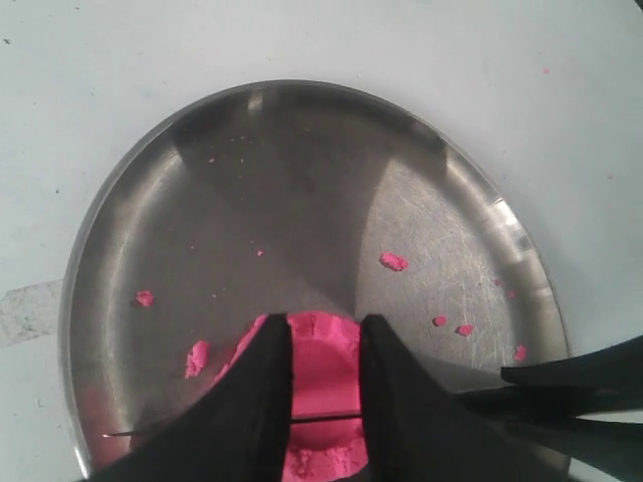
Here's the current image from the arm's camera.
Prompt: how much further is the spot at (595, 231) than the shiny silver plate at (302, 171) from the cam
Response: approx. 9.3 cm

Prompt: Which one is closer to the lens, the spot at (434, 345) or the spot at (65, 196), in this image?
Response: the spot at (65, 196)

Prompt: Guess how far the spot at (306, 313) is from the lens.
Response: approx. 20.6 cm

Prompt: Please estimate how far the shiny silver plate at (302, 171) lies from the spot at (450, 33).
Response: approx. 19.9 cm

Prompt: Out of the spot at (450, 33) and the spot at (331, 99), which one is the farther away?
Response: the spot at (450, 33)

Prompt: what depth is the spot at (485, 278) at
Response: approx. 29.6 cm

